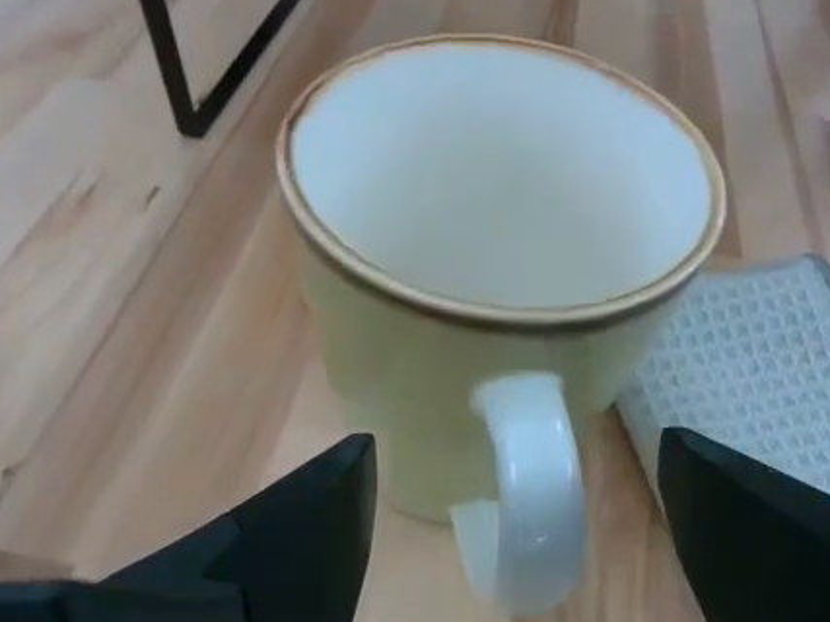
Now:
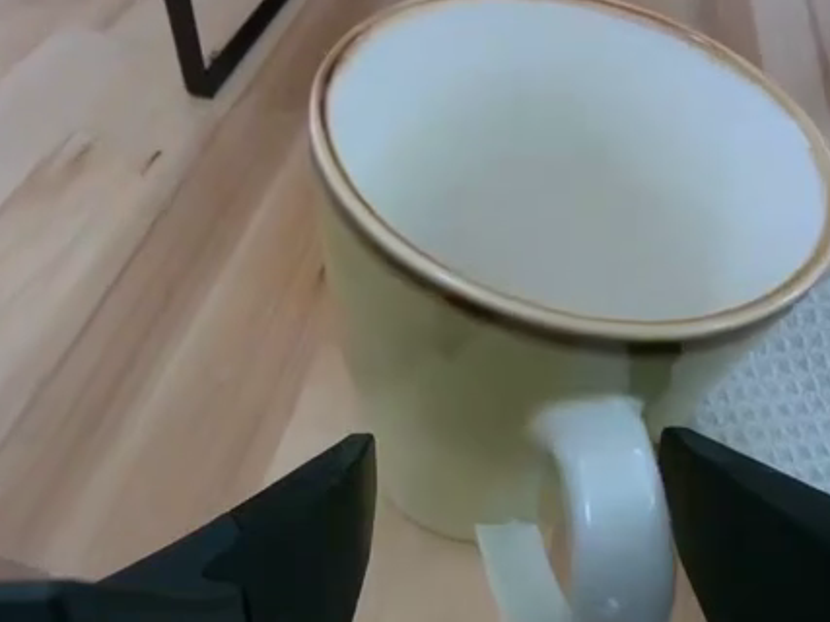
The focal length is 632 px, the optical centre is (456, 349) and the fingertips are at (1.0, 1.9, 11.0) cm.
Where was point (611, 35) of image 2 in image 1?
[530, 72]
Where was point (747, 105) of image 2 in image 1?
[642, 120]
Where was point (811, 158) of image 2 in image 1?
[698, 157]
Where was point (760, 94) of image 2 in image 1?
[653, 109]
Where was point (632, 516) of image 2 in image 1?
[553, 474]
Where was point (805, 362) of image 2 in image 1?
[750, 348]
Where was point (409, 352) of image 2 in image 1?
[374, 354]
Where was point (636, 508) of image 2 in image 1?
[556, 468]
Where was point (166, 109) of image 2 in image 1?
[161, 150]
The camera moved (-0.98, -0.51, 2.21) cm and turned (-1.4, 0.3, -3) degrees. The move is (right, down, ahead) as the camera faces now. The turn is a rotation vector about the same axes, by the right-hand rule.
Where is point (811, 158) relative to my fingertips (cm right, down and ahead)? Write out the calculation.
Match in image 1: (698, 157)
Lens distortion: small
Without the rotation = (698, 157) rotated by (1.4, -0.3, 3) degrees = (706, 153)
Disparity in x = 706 - 811 = -105 px
Pixels from centre = 706 - 456 = 250 px
Depth = (focal length * move right - pixels from centre * move ahead) / disparity = (632 * (-0.98) - 250 * 2.21) / (-105) = (-619.36 - 552.5) / (-105) = -1171.86 / (-105) = 11.2 cm
Right of the camera = (x - centre x) * depth / focal length = (811 - 456) * 11.2 / 632 = 6.3 cm
Down from the camera = (y - centre y) * depth / focal length = (158 - 349) * 11.2 / 632 = -3.4 cm
From the fingertips = (right, down, depth) - fingertips = (6.3, -3.4, 11.2) - (1.0, 1.9, 11.0) = (5.3, -5.3, 0.2) cm
Between the fingers? no
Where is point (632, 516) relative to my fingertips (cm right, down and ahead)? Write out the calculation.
Match in image 1: (553, 474)
Lens distortion: small
Without the rotation = (553, 474) rotated by (1.4, -0.3, 3) degrees = (543, 463)
Disparity in x = 543 - 632 = -89 px
Pixels from centre = 543 - 456 = 87 px
Depth = (focal length * move right - pixels from centre * move ahead) / disparity = (632 * (-0.98) - 87 * 2.21) / (-89) = (-619.36 - 192.27) / (-89) = -811.63 / (-89) = 9.1 cm
Right of the camera = (x - centre x) * depth / focal length = (632 - 456) * 9.1 / 632 = 2.5 cm
Down from the camera = (y - centre y) * depth / focal length = (516 - 349) * 9.1 / 632 = 2.4 cm
From the fingertips = (right, down, depth) - fingertips = (2.5, 2.4, 9.1) - (1.0, 1.9, 11.0) = (1.5, 0.5, -1.9) cm
Between the fingers? yes
